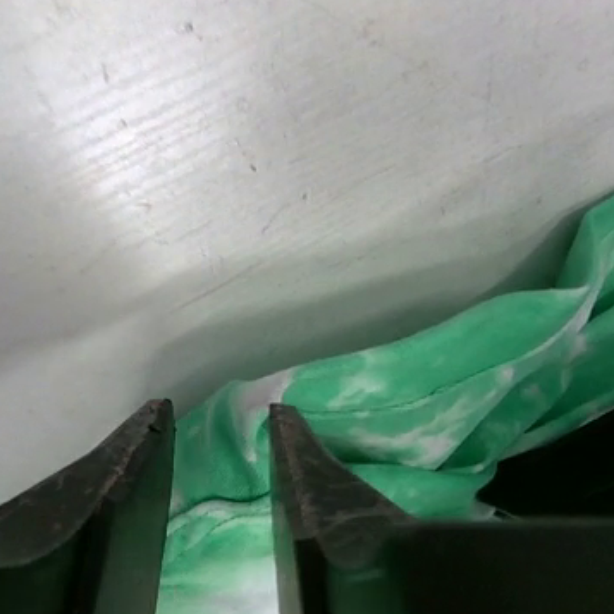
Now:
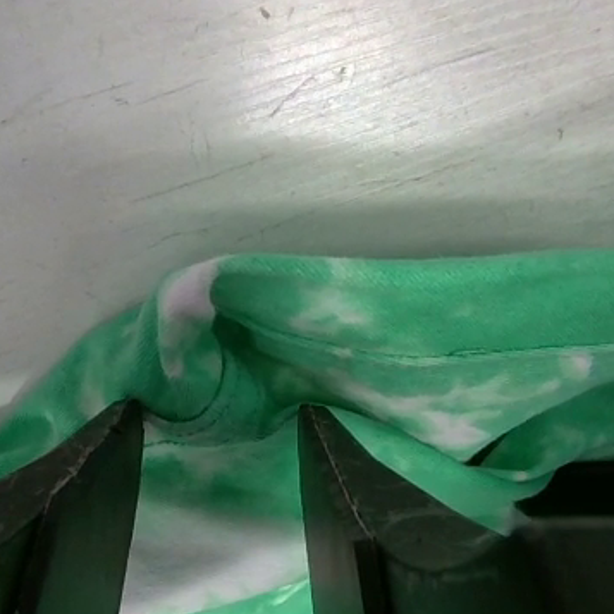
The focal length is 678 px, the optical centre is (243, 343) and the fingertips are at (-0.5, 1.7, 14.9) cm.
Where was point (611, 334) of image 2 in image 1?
[520, 349]
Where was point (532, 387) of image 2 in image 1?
[481, 399]
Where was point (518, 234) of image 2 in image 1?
[428, 283]
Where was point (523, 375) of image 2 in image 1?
[475, 392]
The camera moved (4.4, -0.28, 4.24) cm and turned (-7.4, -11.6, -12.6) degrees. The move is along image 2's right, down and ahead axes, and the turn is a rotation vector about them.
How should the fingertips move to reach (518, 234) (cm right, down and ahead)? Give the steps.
Same point in image 1: (428, 283)
Lens distortion: small
Without the rotation = (428, 283) rotated by (7.4, 11.6, 12.6) degrees = (610, 247)
Disparity in x = 610 − 518 = 92 px
Pixels from centre = 610 − 243 = 367 px
Depth = (focal length × move right − pixels from centre × move ahead) / disparity = (678 × 4.4 − 367 × 4.24) / 92 = (2983.2 − 1556.08) / 92 = 1427.12 / 92 = 15.5 cm
Right of the camera = (x − centre x) × depth / focal length = (518 − 243) × 15.5 / 678 = 6.3 cm
Down from the camera = (y − centre y) × depth / focal length = (234 − 343) × 15.5 / 678 = -2.5 cm
From the fingertips = (right, down, depth) − fingertips = (6.3, -2.5, 15.5) − (-0.5, 1.7, 14.9) = (6.8, -4.2, 0.6) cm
Between the fingers? no
